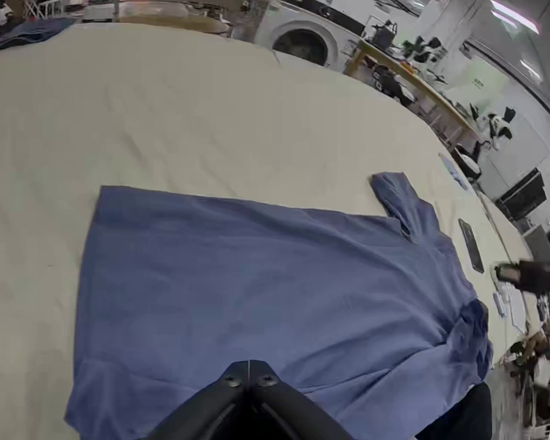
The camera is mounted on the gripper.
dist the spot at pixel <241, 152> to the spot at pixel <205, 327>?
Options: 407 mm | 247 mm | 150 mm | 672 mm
247 mm
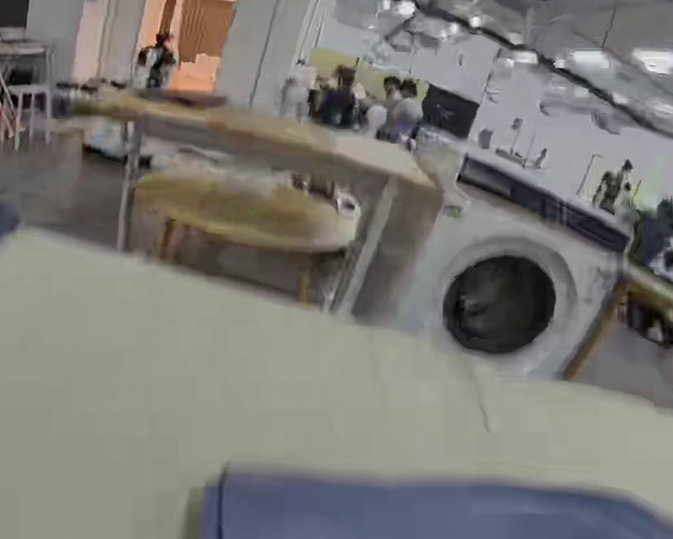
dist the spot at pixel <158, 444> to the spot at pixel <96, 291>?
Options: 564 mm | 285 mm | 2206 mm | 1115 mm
285 mm
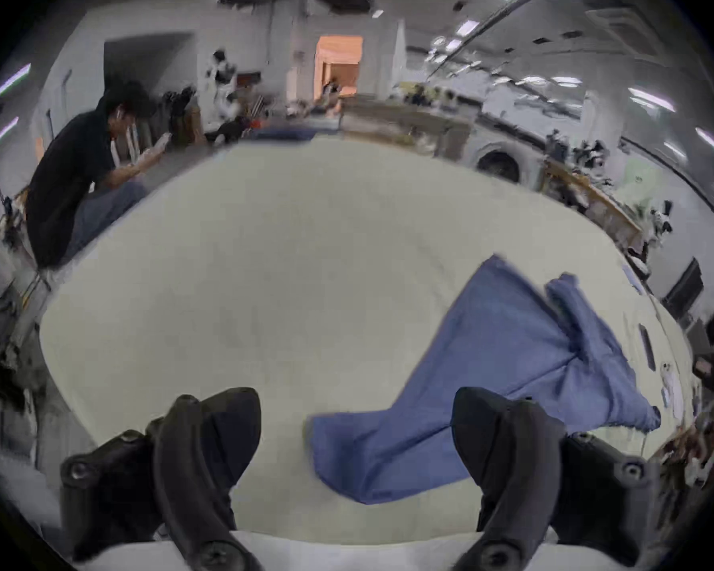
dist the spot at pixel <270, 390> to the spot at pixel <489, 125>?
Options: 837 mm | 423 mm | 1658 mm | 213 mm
1658 mm
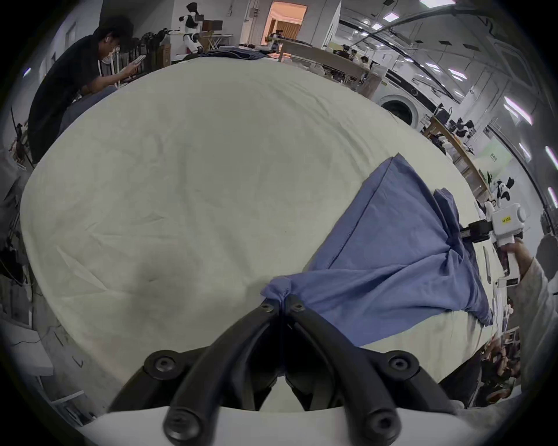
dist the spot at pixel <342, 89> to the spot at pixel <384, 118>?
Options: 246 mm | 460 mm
246 mm
